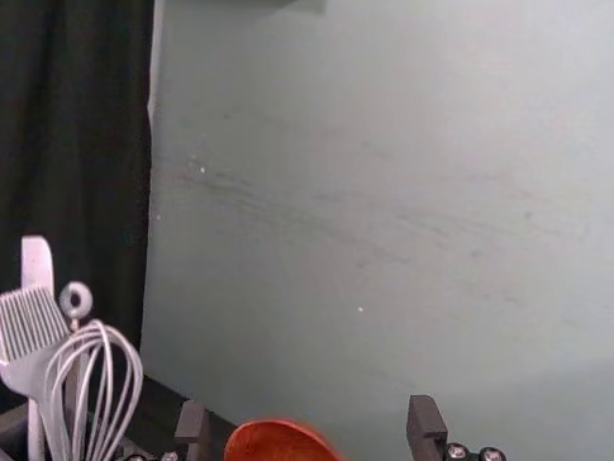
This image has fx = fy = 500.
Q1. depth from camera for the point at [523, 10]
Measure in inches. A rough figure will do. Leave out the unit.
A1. 23

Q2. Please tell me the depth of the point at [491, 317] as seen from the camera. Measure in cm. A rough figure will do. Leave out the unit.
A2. 68

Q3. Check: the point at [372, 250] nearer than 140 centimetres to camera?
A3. yes

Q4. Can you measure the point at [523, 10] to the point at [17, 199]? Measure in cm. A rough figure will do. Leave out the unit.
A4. 76

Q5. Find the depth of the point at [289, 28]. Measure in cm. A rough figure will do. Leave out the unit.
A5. 71

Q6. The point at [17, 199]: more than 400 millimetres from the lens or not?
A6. yes

